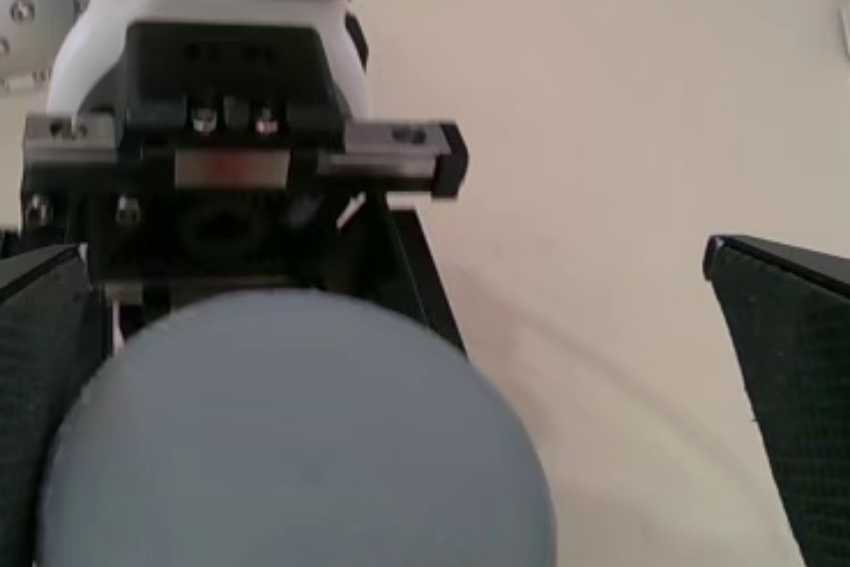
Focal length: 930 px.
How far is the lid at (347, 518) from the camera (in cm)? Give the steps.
Real size ≈ 4.5 cm
Edge pixels: (40, 518), (553, 518)
Apparent size = 553 − 40 = 513 px
Depth = focal length × real size / apparent size = 930 × 4.5 / 513 = 8.2 cm
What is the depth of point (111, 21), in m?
0.163
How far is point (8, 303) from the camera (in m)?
0.076
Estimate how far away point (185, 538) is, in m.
0.075
